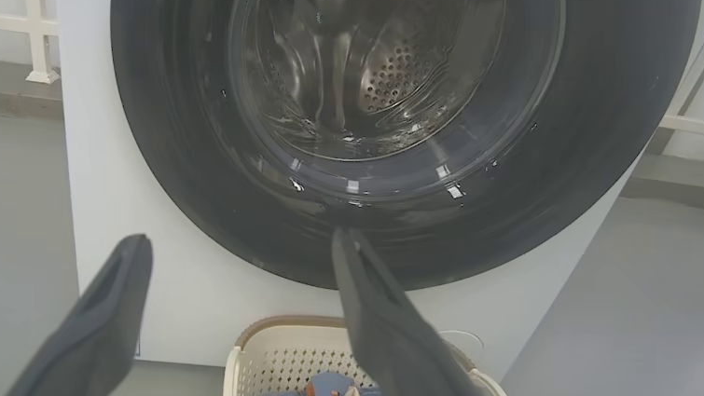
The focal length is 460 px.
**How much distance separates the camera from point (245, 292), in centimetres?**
54.9 cm, roughly.

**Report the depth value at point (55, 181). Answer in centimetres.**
Close to 91.5 cm.

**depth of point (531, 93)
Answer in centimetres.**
Maybe 47.8 cm.

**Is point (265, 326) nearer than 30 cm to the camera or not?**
No.

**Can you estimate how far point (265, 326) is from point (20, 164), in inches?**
Approximately 31.7 in.

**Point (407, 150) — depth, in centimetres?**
The depth is 52.6 cm.

